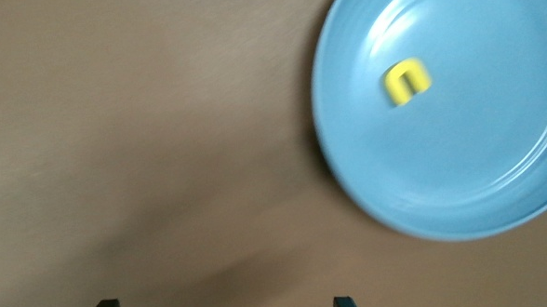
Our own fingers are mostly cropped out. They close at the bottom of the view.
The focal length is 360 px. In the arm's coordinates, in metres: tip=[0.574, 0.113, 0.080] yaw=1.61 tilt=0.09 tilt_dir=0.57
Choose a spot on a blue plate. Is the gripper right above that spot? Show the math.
Blue plate: at (446, 165)
Spot straight below the gripper: (228, 234)
Gap right in the image: about 0.149 m
Gap up in the image: about 0.047 m
Image right, in the arm's axes = (cos(yaw), sin(yaw)) = (cos(1.61), sin(1.61)) = (-0.039, 0.999)
Image up, in the arm's axes = (-sin(yaw), cos(yaw)) = (-0.999, -0.039)
Move = gap right * image right + gap up * image up = 0.149 * (-0.039, 0.999) + 0.047 * (-0.999, -0.039) = (-0.053, 0.147) m
Target = tip + move = (0.574, 0.113) + (-0.053, 0.147) = (0.521, 0.260) m
Length of the move = sqrt((-0.053)^2 + 0.147^2) = 0.156 m
Lined up (within 0.02 m)? 0.156 >= 0.02, so no
